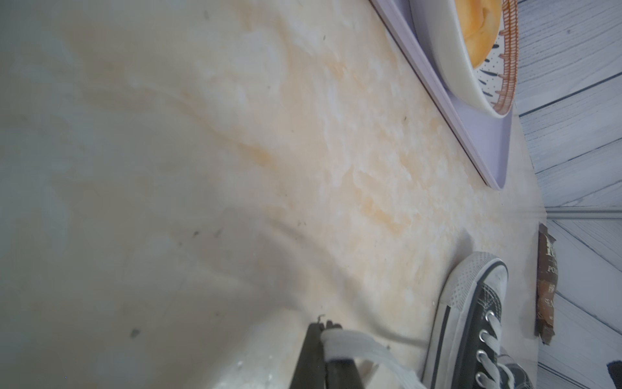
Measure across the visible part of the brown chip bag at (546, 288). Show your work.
Physical size ≈ 27.0 cm
Edge pixels: (545, 343), (548, 234)
Apparent size = sqrt((548 - 545)^2 + (343 - 234)^2) = 109 px
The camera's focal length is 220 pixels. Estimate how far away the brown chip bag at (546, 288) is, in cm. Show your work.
Distance = focal length * physical size / apparent size = 220 * 27.0 / 109 = 54.5 cm
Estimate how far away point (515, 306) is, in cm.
40.9
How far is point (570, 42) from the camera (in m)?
0.329
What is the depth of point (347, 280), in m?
0.133
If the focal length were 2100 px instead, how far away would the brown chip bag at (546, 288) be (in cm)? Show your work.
Distance = focal length * physical size / apparent size = 2100 * 27.0 / 109 = 520.2 cm
